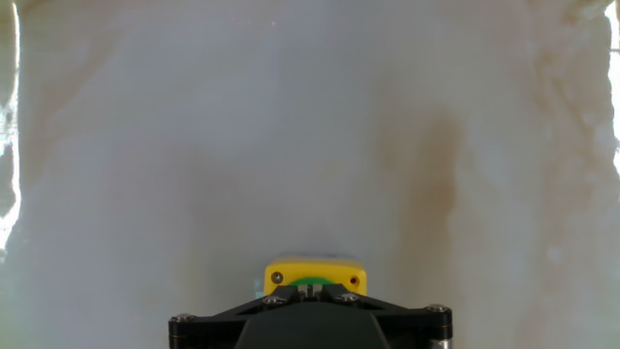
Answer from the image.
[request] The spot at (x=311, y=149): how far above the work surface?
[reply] Relative to the work surface, the height of the spot at (x=311, y=149) is 0.0 centimetres.
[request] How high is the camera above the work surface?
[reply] The lens's height over the work surface is 35.5 centimetres.
